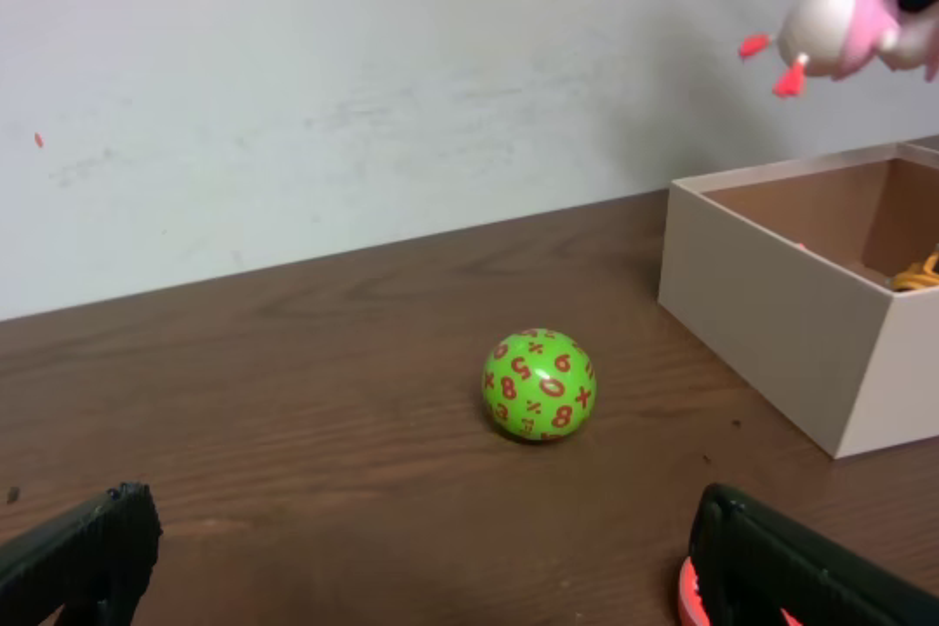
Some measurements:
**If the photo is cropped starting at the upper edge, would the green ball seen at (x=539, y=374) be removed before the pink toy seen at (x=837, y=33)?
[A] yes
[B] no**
[B] no

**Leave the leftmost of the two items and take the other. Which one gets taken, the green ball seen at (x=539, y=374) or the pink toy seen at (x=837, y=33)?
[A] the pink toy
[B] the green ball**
[A] the pink toy

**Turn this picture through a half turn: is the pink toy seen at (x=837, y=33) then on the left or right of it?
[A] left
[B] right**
[A] left

